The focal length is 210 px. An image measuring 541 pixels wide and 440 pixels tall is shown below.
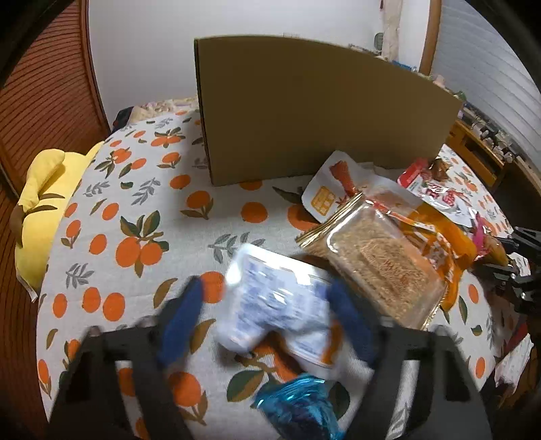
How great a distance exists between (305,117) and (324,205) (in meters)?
0.070

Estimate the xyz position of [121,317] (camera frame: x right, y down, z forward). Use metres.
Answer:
(-0.096, 0.061, 0.100)

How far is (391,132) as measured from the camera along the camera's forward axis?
0.169m

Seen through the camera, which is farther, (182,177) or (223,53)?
(182,177)

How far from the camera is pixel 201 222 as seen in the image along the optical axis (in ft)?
0.501

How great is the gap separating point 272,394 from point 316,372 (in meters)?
0.027

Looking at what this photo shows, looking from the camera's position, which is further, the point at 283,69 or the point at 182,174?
the point at 182,174

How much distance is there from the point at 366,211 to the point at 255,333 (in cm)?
11.0

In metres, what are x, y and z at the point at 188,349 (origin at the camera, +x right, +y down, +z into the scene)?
(-0.045, 0.071, 0.096)

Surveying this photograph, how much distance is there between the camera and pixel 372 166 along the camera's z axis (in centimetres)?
19.6

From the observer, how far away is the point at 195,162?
0.659 feet

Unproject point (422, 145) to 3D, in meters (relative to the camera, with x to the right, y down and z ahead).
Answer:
(0.193, -0.100, 0.193)

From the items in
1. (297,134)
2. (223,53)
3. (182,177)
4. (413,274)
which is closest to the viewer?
(223,53)

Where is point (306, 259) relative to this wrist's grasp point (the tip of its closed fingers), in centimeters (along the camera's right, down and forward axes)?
(2.6, -1.1, 0.7)

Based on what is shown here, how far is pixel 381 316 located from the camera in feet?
0.238

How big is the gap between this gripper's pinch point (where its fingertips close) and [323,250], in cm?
4.0

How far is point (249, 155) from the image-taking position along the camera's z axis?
16.0cm

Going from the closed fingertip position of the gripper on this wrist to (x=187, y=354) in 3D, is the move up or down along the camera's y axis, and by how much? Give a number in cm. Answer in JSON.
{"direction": "down", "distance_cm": 3.8}

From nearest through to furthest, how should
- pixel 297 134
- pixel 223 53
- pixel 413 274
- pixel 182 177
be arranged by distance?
pixel 223 53
pixel 413 274
pixel 297 134
pixel 182 177

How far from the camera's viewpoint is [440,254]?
0.402ft

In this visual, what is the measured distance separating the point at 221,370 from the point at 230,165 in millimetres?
146

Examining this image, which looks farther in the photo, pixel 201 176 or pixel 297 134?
pixel 201 176

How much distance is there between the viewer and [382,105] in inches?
5.50

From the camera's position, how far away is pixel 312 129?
0.152m

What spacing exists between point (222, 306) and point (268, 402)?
0.063m

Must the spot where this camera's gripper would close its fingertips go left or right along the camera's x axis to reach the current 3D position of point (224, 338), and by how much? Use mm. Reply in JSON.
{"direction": "left", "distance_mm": 21}

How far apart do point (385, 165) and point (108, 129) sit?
1278 millimetres
